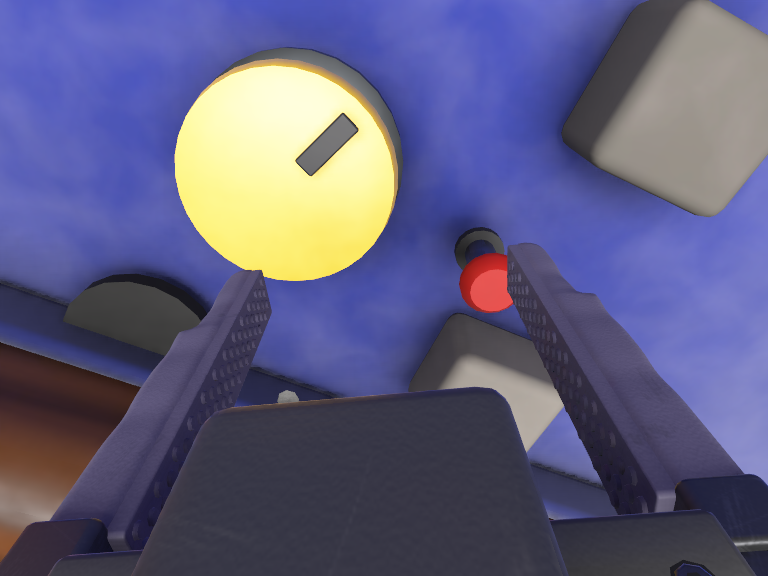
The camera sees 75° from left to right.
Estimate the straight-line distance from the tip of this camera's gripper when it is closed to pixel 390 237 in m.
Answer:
0.121

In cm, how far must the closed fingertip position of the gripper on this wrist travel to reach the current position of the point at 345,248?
7.6

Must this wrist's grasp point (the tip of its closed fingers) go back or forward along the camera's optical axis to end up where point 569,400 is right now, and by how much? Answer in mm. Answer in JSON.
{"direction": "back", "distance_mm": 57}

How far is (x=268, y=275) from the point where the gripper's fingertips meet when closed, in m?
0.101

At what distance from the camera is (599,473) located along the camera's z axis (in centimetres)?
9.7

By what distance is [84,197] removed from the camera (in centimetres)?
27.6

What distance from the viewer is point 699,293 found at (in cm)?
30.3

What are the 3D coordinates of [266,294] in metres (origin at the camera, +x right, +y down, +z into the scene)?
(-0.039, 0.002, 0.166)

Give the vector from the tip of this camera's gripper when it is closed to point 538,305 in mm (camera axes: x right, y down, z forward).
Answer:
(40, 7, -38)

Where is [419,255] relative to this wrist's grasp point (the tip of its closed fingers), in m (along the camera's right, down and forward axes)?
(0.020, -0.016, 0.123)

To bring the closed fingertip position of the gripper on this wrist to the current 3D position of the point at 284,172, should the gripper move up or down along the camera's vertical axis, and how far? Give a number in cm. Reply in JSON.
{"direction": "up", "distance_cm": 4.9}

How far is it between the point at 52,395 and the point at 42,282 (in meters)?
0.079

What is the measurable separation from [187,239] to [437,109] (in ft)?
0.517

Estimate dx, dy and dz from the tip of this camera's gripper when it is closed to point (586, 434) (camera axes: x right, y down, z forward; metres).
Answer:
(0.040, 0.032, -0.068)

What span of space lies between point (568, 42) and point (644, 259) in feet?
0.430

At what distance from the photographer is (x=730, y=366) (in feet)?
1.078

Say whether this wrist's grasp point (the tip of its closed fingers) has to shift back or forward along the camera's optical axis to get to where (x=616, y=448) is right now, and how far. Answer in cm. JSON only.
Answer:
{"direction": "back", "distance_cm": 8.1}

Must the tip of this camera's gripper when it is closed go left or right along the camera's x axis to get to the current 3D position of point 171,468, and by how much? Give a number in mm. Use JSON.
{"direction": "left", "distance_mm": 41}

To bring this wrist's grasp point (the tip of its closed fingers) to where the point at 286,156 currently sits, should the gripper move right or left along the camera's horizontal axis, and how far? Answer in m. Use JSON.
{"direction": "left", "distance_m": 0.043}

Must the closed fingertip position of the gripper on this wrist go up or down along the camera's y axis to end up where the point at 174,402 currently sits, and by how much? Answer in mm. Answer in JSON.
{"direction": "down", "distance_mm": 27}
